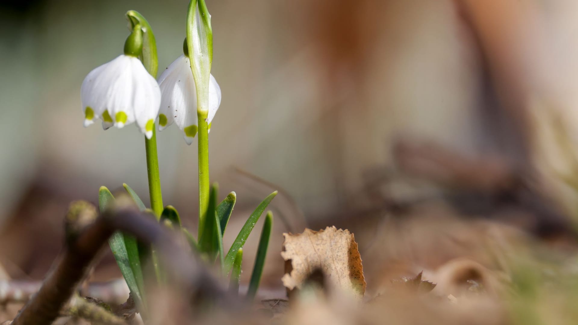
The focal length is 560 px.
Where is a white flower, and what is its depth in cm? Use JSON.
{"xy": [184, 98], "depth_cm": 17.2}
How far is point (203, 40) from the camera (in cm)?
16.5
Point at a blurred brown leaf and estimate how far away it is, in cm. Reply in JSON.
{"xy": [324, 258], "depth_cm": 16.0}
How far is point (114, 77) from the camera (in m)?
0.149
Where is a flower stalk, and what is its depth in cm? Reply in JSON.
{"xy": [151, 142], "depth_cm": 16.5}
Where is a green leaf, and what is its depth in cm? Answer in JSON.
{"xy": [119, 246], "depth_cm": 16.1}
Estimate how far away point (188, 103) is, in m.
0.173
